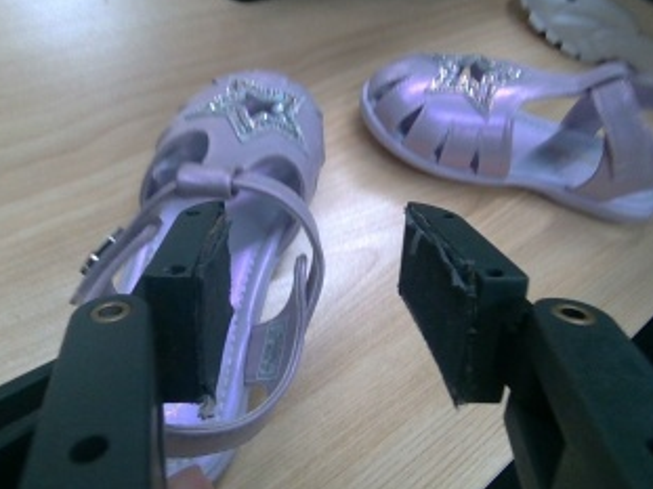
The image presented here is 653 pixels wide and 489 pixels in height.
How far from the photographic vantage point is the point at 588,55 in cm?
35.2

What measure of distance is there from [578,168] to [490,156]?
0.06 metres

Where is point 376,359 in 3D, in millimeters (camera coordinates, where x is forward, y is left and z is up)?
(187, -20, -47)

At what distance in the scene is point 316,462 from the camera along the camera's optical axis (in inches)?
6.31

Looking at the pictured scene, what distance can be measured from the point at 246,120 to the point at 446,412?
136 millimetres

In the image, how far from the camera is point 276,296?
18.7 cm

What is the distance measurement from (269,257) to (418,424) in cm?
8.7

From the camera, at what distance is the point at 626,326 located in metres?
0.23

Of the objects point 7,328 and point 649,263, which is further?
point 649,263

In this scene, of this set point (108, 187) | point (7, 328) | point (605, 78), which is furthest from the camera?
point (605, 78)

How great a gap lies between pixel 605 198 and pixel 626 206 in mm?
20

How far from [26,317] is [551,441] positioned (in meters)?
0.17

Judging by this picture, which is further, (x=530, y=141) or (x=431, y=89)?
(x=530, y=141)

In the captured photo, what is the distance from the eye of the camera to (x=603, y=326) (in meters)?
0.07

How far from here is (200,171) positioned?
11.8cm

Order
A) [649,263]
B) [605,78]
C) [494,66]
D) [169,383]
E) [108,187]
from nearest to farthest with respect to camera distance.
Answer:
[169,383]
[108,187]
[605,78]
[494,66]
[649,263]

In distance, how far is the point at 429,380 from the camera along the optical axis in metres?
0.19

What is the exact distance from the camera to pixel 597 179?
0.778 ft

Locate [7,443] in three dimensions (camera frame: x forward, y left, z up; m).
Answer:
(0.057, 0.043, -0.027)

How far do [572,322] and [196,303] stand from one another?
0.199ft

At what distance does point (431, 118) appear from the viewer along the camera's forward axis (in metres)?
0.22

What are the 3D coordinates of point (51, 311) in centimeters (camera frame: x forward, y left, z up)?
(15.9, 10.1, -2.5)

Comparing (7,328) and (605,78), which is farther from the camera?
(605,78)
